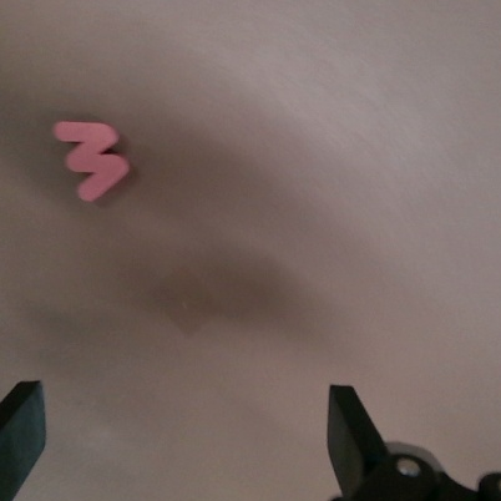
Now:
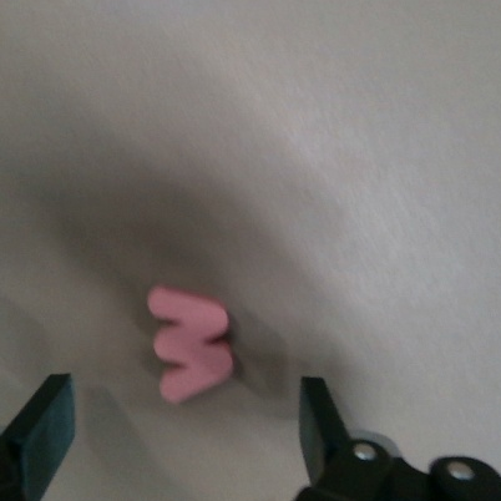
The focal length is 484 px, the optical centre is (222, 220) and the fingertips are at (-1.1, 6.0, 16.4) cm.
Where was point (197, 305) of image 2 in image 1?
[91, 128]
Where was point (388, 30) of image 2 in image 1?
out of view
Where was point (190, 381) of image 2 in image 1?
[98, 185]
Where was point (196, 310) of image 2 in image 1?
[91, 132]
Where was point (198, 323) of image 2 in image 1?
[94, 140]
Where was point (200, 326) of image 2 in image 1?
[96, 141]
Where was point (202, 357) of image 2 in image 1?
[103, 164]
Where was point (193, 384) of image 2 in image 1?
[101, 186]
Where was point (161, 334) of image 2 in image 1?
[69, 154]
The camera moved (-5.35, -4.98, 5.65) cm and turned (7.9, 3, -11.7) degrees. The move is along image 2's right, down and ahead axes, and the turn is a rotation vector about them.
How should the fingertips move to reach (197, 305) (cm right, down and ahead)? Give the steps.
Match in image 1: (91, 128)
Lens distortion: small
With the camera's turn undone = (91, 128) rotated by (-7.9, -3, 11.7) degrees = (81, 168)
Parallax in y = 168 - 305 = -137 px
Pixels from centre = 168 - 220 = -52 px
Depth = (focal length × move down - pixels from centre × move ahead) / parallax = (484 × (-4.98) - (-52) × 5.65) / (-137) = (-2410.32 - (-293.8)) / (-137) = -2116.52 / (-137) = 15.4 cm
Right of the camera = (x - centre x) × depth / focal length = (197 - 222) × 15.4 / 484 = -0.8 cm
Down from the camera = (y - centre y) × depth / focal length = (305 - 220) × 15.4 / 484 = 2.7 cm
From the fingertips = (right, down, depth) - fingertips = (-0.8, 2.7, 15.4) - (-1.1, 6.0, 16.4) = (0.3, -3.3, -1.0) cm
Is that point where the fingertips would close? no
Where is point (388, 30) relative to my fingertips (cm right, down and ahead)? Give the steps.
Match in image 1: out of view, so can't triangulate
Depth ≈ 15.0 cm
Right of the camera = (x - centre x) × depth / focal length = (388 - 222) × 15.0 / 484 = 5.1 cm
Down from the camera = (y - centre y) × depth / focal length = (30 - 220) × 15.0 / 484 = -5.9 cm
From the fingertips = (right, down, depth) - fingertips = (5.1, -5.9, 15.0) - (-1.1, 6.0, 16.4) = (6.2, -11.9, -1.4) cm
Is that point where the fingertips would close? no
